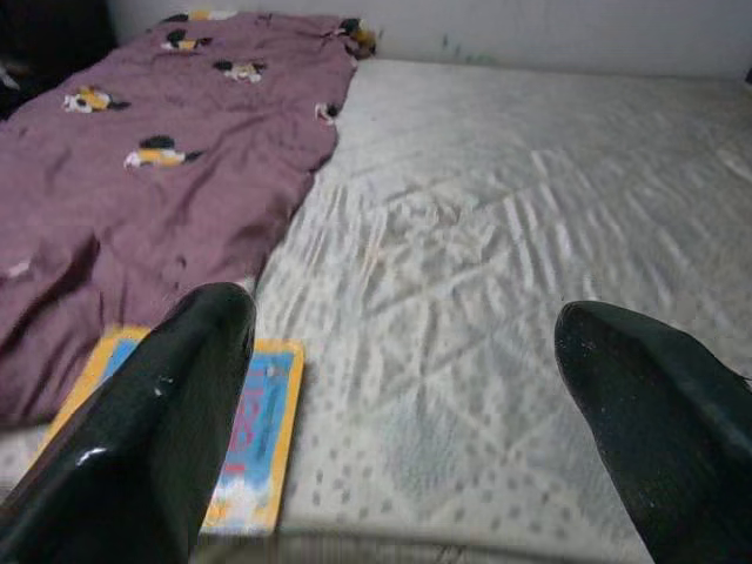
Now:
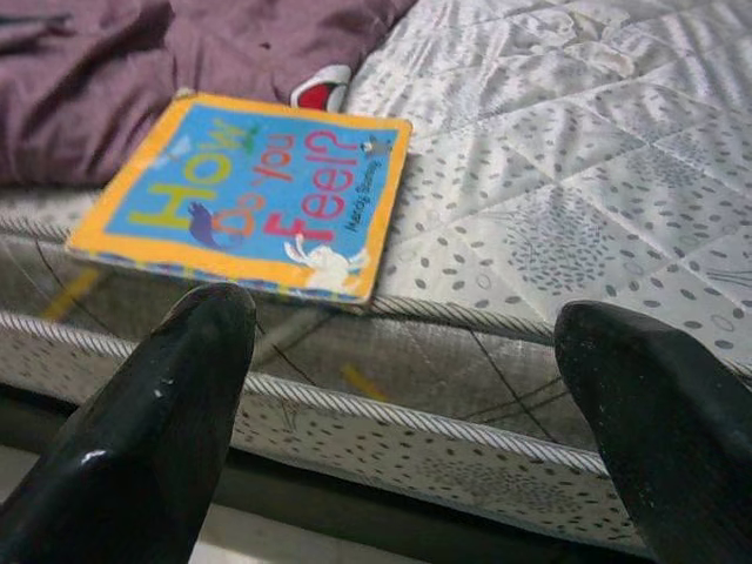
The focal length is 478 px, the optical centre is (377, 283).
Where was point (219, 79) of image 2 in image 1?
[141, 312]
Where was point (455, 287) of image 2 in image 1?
[342, 498]
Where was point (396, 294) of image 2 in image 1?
[297, 514]
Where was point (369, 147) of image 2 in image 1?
[271, 372]
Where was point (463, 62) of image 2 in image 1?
[350, 257]
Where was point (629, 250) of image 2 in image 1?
[472, 447]
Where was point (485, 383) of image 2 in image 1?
out of view
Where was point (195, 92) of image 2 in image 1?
[120, 325]
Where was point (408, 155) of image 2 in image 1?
[305, 364]
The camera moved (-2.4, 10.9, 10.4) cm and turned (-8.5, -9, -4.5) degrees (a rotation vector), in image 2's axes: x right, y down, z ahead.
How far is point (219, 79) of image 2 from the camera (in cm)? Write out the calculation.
Match in image 1: (141, 312)
Lens distortion: small
With the camera's turn undone = (141, 312) rotated by (8.5, 9, 4.5) degrees = (229, 227)
Parallax in y = 227 − 79 = 148 px
Pixels from centre = 227 − 283 = -56 px
Depth = (focal length × move down − pixels from centre × move ahead) / parallax = (478 × 10.9 − (-56) × 10.4) / 148 = (5210.2 − (-582.4)) / 148 = 5792.6 / 148 = 39.1 cm
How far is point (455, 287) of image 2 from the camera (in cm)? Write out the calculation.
Match in image 1: (342, 498)
Lens distortion: small
With the camera's turn undone = (342, 498) rotated by (8.5, 9, 4.5) degrees = (404, 417)
Parallax in y = 417 − 287 = 130 px
Pixels from centre = 417 − 283 = 134 px
Depth = (focal length × move down − pixels from centre × move ahead) / parallax = (478 × 10.9 − 134 × 10.4) / 130 = (5210.2 − 1393.6) / 130 = 3816.6 / 130 = 29.4 cm
